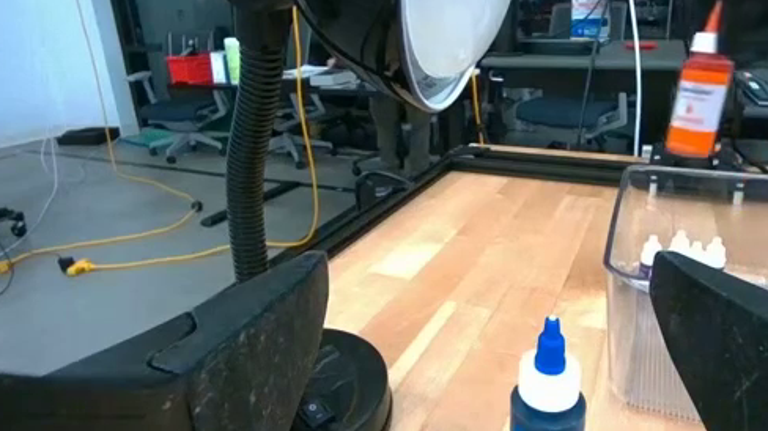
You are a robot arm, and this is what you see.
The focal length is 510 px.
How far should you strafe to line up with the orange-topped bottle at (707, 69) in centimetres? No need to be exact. right 20
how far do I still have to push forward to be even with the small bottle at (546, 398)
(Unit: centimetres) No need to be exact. 8
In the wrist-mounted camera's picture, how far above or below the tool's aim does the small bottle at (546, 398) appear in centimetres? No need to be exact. down 10
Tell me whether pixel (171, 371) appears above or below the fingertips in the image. below
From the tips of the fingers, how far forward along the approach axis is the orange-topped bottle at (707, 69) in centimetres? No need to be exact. 32
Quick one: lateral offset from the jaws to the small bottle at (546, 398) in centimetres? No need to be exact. right 3
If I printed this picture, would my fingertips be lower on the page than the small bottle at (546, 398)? no
